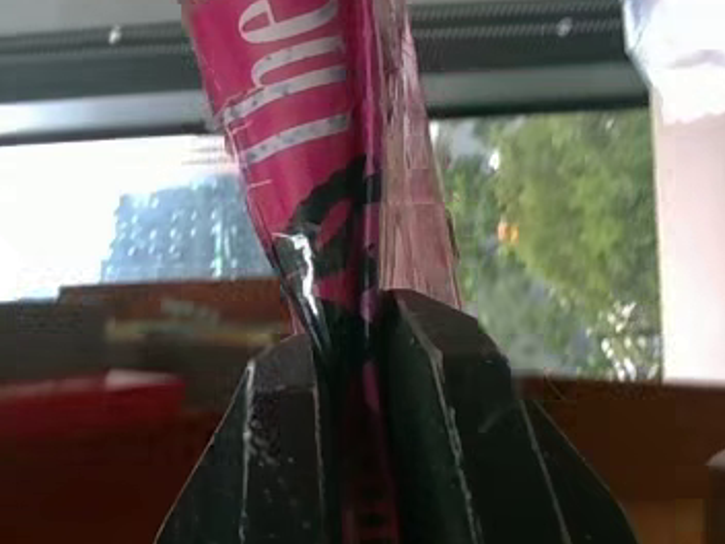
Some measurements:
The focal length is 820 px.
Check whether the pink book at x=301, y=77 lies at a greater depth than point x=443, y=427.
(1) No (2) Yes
2
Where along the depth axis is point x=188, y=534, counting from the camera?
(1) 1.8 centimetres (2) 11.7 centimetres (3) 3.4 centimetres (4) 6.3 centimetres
4
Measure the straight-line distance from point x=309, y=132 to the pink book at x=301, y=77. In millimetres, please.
7 millimetres
